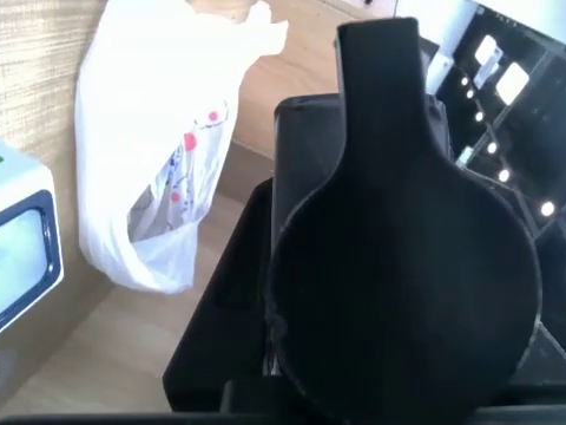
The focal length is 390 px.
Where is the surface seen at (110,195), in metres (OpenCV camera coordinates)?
(-0.171, -0.017, 0.393)

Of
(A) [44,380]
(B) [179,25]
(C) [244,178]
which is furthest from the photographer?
(C) [244,178]

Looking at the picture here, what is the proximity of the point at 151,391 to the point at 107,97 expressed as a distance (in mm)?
365

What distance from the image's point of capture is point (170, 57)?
32.9 centimetres

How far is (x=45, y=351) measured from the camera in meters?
0.490

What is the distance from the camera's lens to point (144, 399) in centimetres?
48.9

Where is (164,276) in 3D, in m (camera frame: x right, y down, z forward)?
(-0.145, 0.079, 0.485)

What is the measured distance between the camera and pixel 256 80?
0.765 m

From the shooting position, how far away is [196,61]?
329 mm

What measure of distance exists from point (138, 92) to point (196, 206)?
0.786 feet

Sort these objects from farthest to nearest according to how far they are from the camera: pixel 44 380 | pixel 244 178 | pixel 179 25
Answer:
1. pixel 244 178
2. pixel 44 380
3. pixel 179 25

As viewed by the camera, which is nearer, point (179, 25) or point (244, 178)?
point (179, 25)

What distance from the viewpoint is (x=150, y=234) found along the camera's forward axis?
0.515m

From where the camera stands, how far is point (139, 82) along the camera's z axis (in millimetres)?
338

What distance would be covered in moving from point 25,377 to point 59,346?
0.157 ft

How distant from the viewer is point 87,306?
1.823 feet

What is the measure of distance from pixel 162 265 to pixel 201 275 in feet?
0.646

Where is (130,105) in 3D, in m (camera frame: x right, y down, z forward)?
(-0.134, -0.094, 0.347)

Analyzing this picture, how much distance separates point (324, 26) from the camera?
690mm

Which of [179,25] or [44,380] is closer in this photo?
[179,25]

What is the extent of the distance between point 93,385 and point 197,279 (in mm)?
225

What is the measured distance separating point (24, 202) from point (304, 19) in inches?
23.80

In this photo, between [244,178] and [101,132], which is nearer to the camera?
[101,132]
